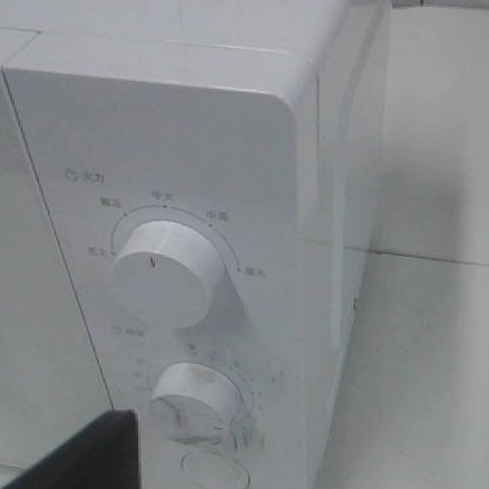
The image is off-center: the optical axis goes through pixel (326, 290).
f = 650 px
[request] In millimeters, how far is the round button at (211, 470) from the fingertips along x, y and z, given camera axes x right, y down, z forward? Positive values mean it lies in that axis's positive direction from the fingertips.
[reply] (-58, 61, 208)
[request] Tell me where the knob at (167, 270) is, measured from the fingertips: x, y, z in millimeters, camera axes x right, y down, z forward.
[reply] (-54, -37, 101)
